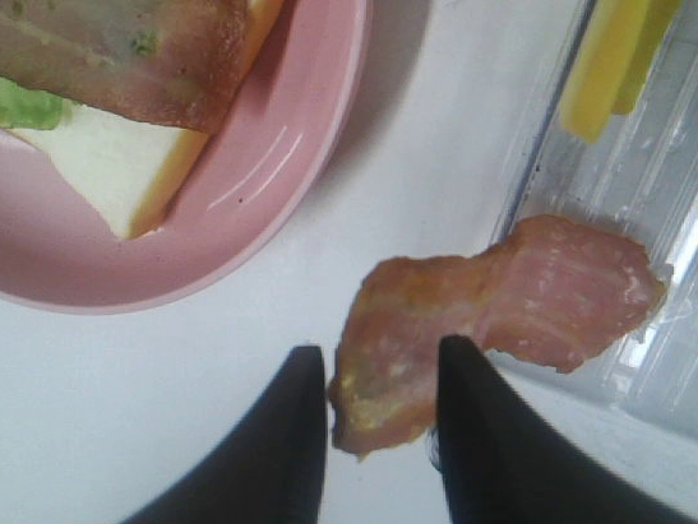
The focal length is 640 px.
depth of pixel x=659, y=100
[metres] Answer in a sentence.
Pixel x=659, y=100 lies at roughly 0.175 metres from the camera.
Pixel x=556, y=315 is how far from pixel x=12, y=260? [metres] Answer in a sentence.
Measured point to point, pixel x=12, y=260 and pixel x=556, y=315 are 0.182 metres apart.
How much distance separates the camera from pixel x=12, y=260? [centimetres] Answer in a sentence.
Along the camera's viewing axis, pixel x=12, y=260 is 22.6 centimetres out.
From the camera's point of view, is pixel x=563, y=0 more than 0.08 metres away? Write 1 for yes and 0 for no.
1
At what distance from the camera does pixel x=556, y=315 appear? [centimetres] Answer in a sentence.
From the viewpoint of this photo, pixel x=556, y=315 is 18.8 centimetres away.
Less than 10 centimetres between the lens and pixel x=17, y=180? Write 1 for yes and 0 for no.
0
